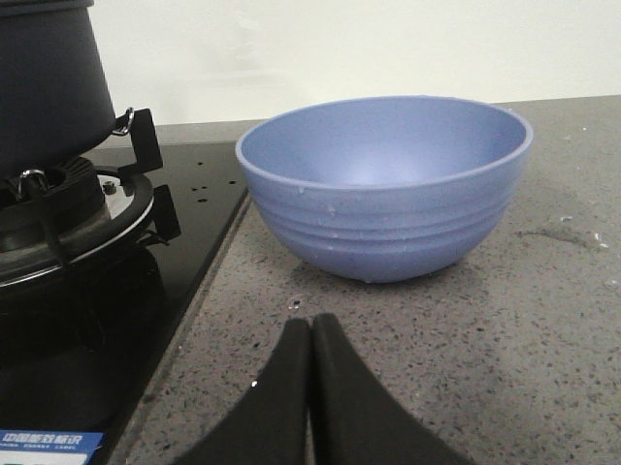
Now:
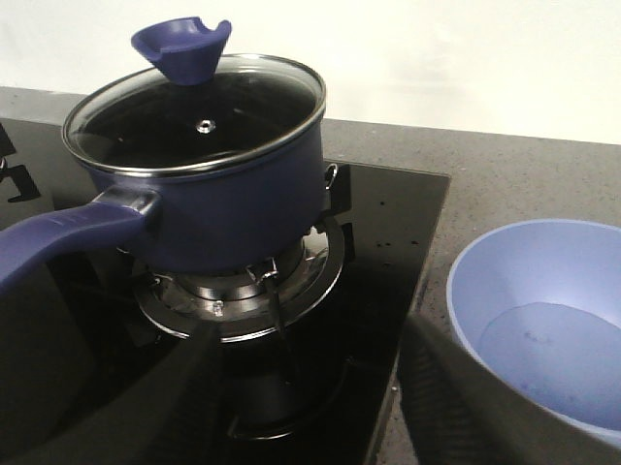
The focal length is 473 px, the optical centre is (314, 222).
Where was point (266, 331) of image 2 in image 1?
[46, 270]
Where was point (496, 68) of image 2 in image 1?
[297, 49]
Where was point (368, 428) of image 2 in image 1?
[168, 323]
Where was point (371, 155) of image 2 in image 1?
[192, 141]
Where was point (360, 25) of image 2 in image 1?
[162, 19]
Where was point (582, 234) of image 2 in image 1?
[371, 110]
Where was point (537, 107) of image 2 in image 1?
[341, 83]
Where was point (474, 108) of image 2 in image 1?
[288, 93]
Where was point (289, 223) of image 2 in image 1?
[54, 119]
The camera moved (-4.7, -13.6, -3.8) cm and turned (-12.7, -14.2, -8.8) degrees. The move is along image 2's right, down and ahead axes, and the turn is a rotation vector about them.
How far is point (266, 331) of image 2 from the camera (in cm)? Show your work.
Match in image 1: (46, 270)
Lens distortion: small
Corrected for the turn = (46, 270) rotated by (12.7, 14.2, 8.8) degrees = (186, 136)
Shift in y = 136 - 331 = -195 px
Pixels from centre = 136 - 222 = -86 px
Depth = (focal length * move down - pixels from centre * move ahead) / shift = (473 * (-13.6) - (-86) * (-3.8)) / (-195) = (-6432.8 - 326.8) / (-195) = -6759.6 / (-195) = 34.7 cm
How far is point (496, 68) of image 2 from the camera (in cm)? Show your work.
Match in image 1: (297, 49)
Lens distortion: small
Corrected for the turn = (297, 49) rotated by (12.7, 14.2, 8.8) degrees = (461, -82)
Shift in y = -82 - 68 = -150 px
Pixels from centre = -82 - 222 = -304 px
Depth = (focal length * move down - pixels from centre * move ahead) / shift = (473 * (-13.6) - (-304) * (-3.8)) / (-150) = (-6432.8 - 1155.2) / (-150) = -7588 / (-150) = 50.6 cm
